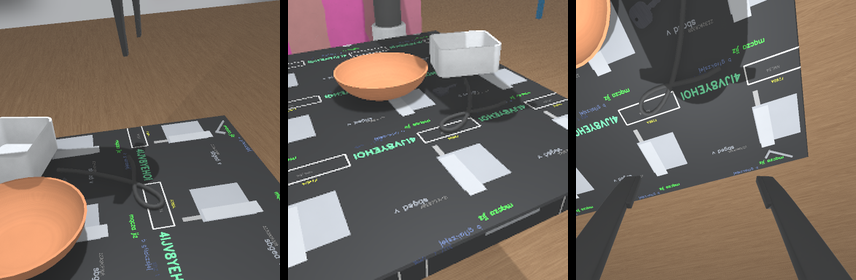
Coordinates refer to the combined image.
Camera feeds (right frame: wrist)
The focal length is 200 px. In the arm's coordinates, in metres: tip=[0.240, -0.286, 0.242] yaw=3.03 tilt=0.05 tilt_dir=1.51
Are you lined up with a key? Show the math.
Key: pixel (642, 13)
Spot straight below the gripper: (697, 88)
Error right in the picture ≈ -0.063 m
Error up in the picture ≈ 0.087 m
Picture right, in the arm's axes = (cos(yaw), sin(yaw)) = (cos(3.03), sin(3.03)) = (-0.994, 0.111)
Picture up, in the arm's axes = (-sin(yaw), cos(yaw)) = (-0.111, -0.994)
Move = error right * picture right + error up * picture up = -0.063 * (-0.994, 0.111) + 0.087 * (-0.111, -0.994) = (0.053, -0.093) m
New position = tip + move = (0.240, -0.286) + (0.053, -0.093) = (0.293, -0.379) m
Length of the move = sqrt(0.053^2 + (-0.093)^2) = 0.107 m
Lined up (within 0.02 m)? 0.107 >= 0.02, so no
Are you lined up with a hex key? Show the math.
Hex key: pixel (777, 153)
Spot straight below the gripper: (697, 88)
Error right in the picture ≈ 0.128 m
Error up in the picture ≈ -0.105 m
Picture right, in the arm's axes = (cos(yaw), sin(yaw)) = (cos(3.03), sin(3.03)) = (-0.994, 0.111)
Picture up, in the arm's axes = (-sin(yaw), cos(yaw)) = (-0.111, -0.994)
Move = error right * picture right + error up * picture up = 0.128 * (-0.994, 0.111) + (-0.105) * (-0.111, -0.994) = (-0.116, 0.119) m
New position = tip + move = (0.240, -0.286) + (-0.116, 0.119) = (0.124, -0.167) m
Length of the move = sqrt((-0.116)^2 + 0.119^2) = 0.166 m
Lined up (within 0.02 m)? 0.166 >= 0.02, so no
